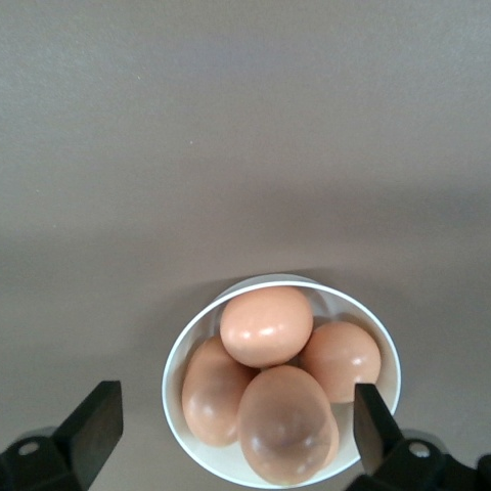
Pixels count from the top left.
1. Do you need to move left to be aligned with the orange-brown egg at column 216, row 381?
Yes.
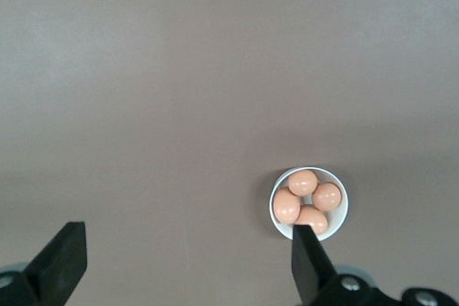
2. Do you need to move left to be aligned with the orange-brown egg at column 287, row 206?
No.
